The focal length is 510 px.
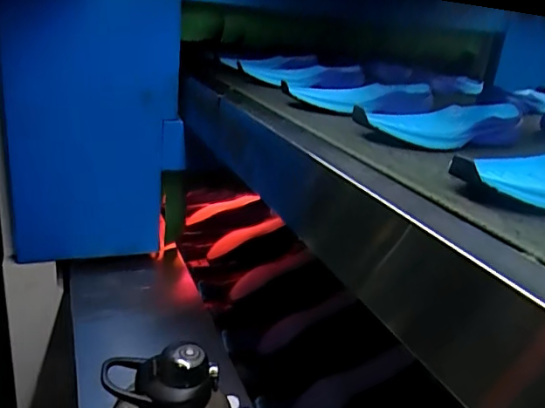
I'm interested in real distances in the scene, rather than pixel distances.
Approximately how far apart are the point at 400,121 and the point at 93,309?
1.964ft

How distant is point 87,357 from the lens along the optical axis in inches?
30.91

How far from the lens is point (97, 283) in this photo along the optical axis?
0.947m

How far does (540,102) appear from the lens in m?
1.022

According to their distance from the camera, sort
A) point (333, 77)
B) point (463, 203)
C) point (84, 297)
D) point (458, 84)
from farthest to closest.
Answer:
point (458, 84) > point (333, 77) > point (84, 297) > point (463, 203)

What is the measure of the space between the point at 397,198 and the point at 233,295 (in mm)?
641

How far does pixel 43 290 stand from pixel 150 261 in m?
0.206

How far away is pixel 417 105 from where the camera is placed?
85.5 cm

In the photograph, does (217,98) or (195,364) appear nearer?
(195,364)

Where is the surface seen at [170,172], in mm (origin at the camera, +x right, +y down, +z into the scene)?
(-194, -61, 971)

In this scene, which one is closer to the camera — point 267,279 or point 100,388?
point 100,388

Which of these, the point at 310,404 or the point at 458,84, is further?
the point at 458,84

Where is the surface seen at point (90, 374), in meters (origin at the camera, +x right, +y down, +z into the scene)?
(-0.266, 0.250, 0.745)

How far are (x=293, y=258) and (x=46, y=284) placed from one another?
480 mm

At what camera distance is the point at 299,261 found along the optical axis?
1.044 metres

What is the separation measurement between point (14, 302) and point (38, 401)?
0.935 ft

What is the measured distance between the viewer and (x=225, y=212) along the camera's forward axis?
129.8cm

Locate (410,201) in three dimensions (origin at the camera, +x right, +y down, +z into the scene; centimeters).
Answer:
(12.4, -0.2, 45.7)

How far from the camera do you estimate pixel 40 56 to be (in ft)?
2.117

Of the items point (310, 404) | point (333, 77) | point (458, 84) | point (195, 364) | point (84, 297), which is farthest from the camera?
point (458, 84)

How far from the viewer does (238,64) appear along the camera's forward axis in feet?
3.293

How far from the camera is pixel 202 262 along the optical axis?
1154mm

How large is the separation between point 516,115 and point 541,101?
41.1 cm
